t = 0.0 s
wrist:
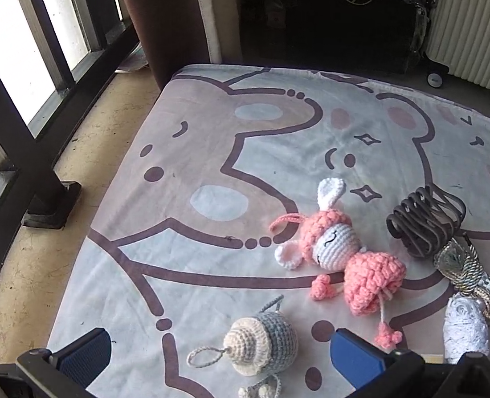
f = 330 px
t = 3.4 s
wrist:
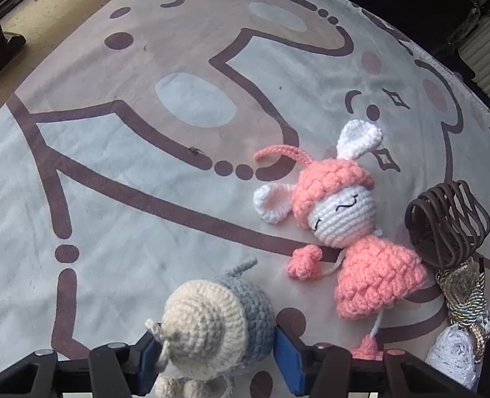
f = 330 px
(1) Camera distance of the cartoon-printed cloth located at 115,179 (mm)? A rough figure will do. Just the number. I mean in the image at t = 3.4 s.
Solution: 202
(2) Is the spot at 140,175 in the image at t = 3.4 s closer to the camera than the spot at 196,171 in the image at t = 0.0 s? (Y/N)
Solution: Y
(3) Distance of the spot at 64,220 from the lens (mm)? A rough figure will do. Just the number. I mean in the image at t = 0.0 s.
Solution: 420
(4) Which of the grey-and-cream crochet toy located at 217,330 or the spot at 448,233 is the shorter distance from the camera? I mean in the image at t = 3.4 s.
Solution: grey-and-cream crochet toy located at 217,330
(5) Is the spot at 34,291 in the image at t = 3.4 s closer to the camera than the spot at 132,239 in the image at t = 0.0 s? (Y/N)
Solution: Y
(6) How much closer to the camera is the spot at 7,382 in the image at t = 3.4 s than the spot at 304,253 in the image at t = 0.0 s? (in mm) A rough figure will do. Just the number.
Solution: 229
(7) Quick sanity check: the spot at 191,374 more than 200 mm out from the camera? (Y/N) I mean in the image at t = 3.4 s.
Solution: N
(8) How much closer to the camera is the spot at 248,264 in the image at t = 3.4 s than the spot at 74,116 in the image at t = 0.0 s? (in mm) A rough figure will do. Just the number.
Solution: 243
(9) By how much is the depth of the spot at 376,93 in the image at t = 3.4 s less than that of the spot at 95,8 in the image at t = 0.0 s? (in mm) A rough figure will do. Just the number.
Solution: 148
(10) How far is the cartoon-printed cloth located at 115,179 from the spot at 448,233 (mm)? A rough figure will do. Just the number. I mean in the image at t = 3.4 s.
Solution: 237
